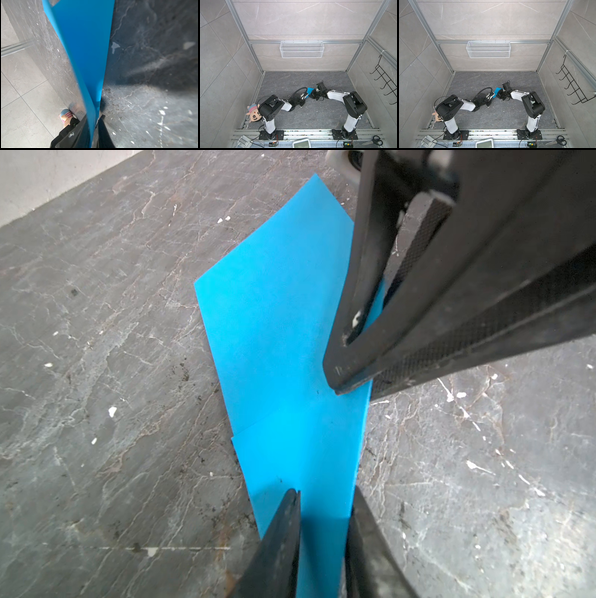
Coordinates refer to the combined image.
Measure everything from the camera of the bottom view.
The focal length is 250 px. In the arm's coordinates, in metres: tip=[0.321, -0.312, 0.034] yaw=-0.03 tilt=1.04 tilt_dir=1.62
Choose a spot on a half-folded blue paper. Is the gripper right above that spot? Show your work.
Half-folded blue paper: pixel (286, 344)
Where the gripper would land: (319, 507)
Gap right in the picture ≈ -0.017 m
Gap up in the picture ≈ 0.073 m
Picture right, in the arm's axes = (cos(yaw), sin(yaw)) = (cos(-0.03), sin(-0.03)) = (1.000, -0.030)
Picture up, in the arm's axes = (-sin(yaw), cos(yaw)) = (0.030, 1.000)
Move = gap right × picture right + gap up × picture up = -0.017 × (1.000, -0.030) + 0.073 × (0.030, 1.000) = (-0.015, 0.074) m
Target = tip + move = (0.321, -0.312) + (-0.015, 0.074) = (0.306, -0.238) m
Distance to move = √((-0.015)² + 0.074²) = 0.076 m
Lined up (within 0.02 m)? 0.076 ≥ 0.02, so no
